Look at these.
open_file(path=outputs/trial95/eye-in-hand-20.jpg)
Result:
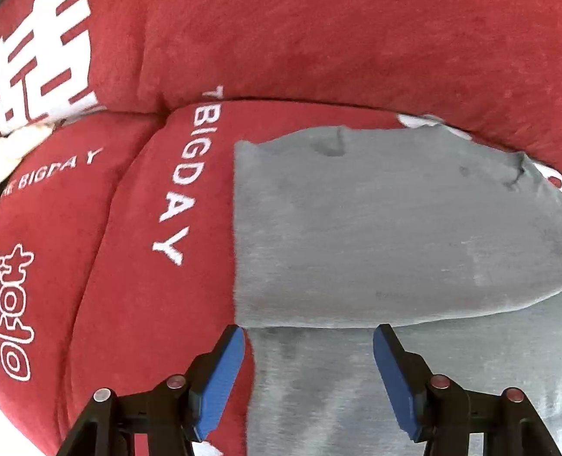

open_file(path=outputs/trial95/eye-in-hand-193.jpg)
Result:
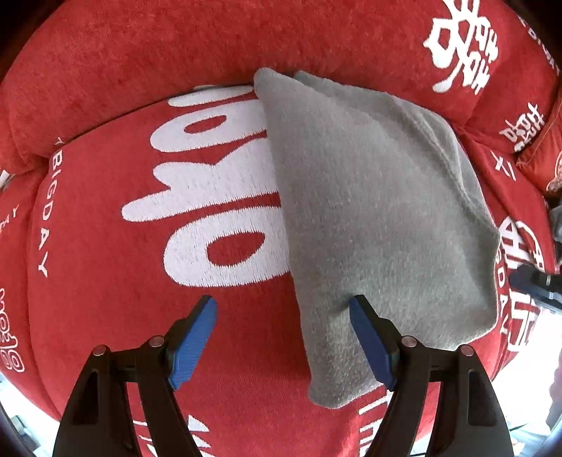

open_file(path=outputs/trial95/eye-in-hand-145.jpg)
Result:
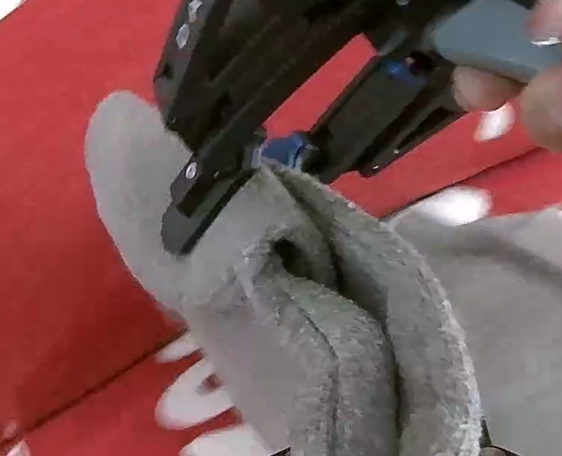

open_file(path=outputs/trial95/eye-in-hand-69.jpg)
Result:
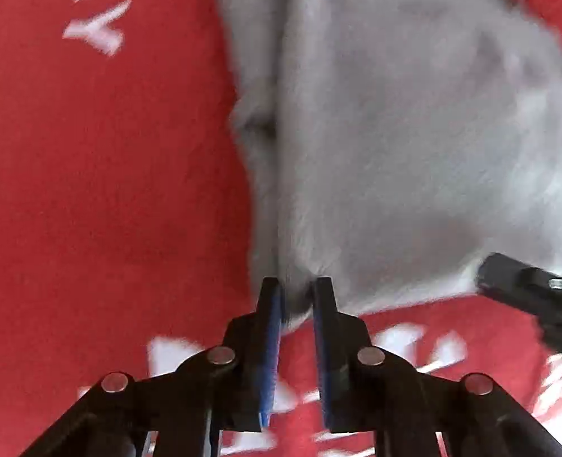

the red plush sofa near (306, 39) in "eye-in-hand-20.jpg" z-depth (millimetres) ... 188
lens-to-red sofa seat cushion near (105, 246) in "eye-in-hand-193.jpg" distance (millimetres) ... 147
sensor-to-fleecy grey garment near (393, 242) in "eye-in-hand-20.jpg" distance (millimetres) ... 183
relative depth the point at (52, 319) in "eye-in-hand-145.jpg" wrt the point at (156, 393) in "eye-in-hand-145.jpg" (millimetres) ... -53
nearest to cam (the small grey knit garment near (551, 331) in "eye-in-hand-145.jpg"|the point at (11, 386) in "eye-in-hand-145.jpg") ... small grey knit garment near (551, 331) in "eye-in-hand-145.jpg"
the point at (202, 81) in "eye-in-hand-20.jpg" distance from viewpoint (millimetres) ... 254
